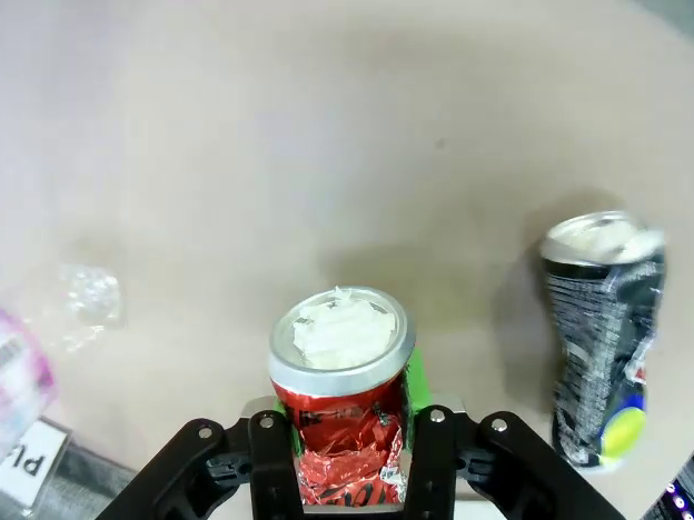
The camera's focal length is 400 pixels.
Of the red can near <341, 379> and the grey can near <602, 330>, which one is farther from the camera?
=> The grey can.
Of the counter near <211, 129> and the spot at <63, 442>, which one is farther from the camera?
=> The spot at <63, 442>.
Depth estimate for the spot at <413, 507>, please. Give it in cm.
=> Approx. 7.0 centimeters.
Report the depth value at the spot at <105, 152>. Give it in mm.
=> Approx. 174 millimeters.
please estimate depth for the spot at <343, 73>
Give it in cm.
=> Approx. 15.7 centimeters.
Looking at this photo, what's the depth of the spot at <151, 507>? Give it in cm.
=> Approx. 6.8 centimeters.
